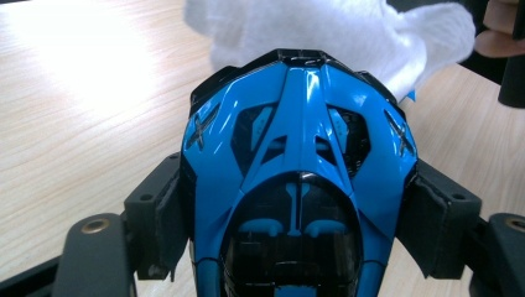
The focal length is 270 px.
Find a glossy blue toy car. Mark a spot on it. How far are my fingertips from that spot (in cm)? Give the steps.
Where the fingertips would meet: pixel (285, 166), depth ≈ 11.4 cm
Glossy blue toy car: pixel (300, 154), depth ≈ 6.6 cm
Forward = object depth − fingertip depth = 6.6 − 11.4 = -4.8 cm
Right of the fingertips ≈ 0.0 cm
Down from the fingertips ≈ -0.6 cm
Straight-line distance = √(forward² + right² + down²) = √((-4.8)² + 0.0² + (-0.6)²) = 4.8 cm
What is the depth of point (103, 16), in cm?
32.9
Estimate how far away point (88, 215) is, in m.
0.175
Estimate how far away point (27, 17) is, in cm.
29.7
